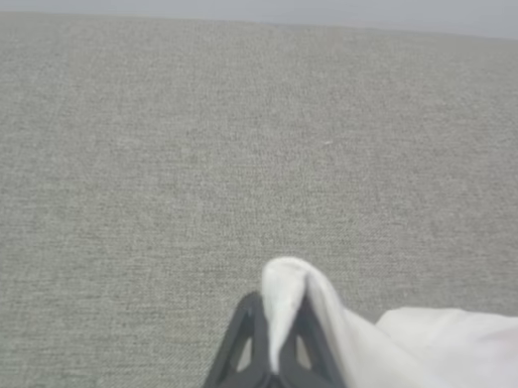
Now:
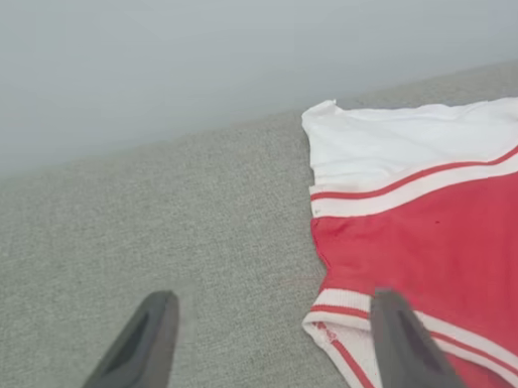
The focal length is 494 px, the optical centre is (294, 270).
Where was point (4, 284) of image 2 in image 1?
[7, 53]
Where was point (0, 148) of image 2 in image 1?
[46, 6]
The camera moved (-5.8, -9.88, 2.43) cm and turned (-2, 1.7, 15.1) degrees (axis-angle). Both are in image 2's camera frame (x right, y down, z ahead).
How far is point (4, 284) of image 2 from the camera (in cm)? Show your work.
In image 1: (7, 53)
Lens distortion: too large to triangulate
Depth ≈ 26.1 cm
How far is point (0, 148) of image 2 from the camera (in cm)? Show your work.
In image 1: (46, 6)
Lens distortion: too large to triangulate
Depth ≈ 46.8 cm
